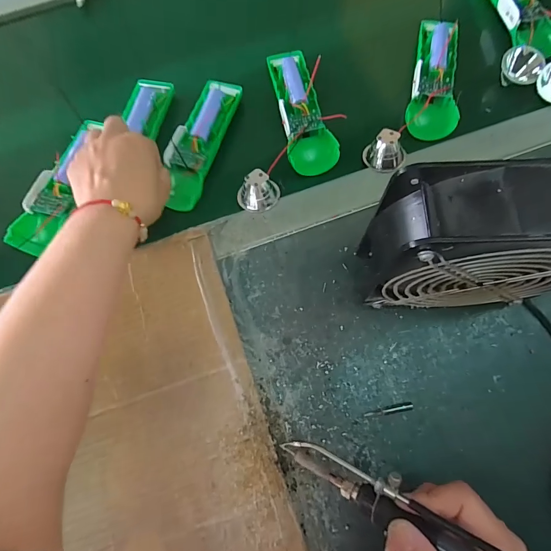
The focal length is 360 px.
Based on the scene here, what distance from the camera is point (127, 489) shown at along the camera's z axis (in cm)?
28.3

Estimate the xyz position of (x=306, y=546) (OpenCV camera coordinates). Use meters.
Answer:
(0.023, 0.205, 0.268)

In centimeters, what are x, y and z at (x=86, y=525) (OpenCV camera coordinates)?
(-14.5, 19.2, 27.3)

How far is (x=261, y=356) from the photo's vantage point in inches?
12.53

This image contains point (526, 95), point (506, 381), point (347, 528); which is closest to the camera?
point (347, 528)

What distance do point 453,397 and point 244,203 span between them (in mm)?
261

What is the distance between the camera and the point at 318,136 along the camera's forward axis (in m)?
0.366

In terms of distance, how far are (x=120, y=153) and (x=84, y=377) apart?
0.172m

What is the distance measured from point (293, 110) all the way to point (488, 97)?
226mm

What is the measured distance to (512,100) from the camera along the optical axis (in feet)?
1.244

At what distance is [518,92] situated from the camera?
372 millimetres

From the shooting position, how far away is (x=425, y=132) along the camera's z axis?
0.363 m

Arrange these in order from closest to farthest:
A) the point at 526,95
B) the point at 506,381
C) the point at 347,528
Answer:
1. the point at 347,528
2. the point at 506,381
3. the point at 526,95

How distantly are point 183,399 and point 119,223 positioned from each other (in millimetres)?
155

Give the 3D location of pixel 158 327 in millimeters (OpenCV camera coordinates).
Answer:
(-106, 48, 323)

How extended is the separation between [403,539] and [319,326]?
162mm

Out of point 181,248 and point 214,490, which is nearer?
point 214,490

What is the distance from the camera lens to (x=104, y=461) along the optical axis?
0.288 metres

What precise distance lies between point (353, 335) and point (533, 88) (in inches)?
12.16

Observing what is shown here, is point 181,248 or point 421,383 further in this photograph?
point 181,248

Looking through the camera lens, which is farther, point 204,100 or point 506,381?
point 204,100

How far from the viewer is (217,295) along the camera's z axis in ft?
1.083

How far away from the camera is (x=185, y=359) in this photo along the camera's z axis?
315mm
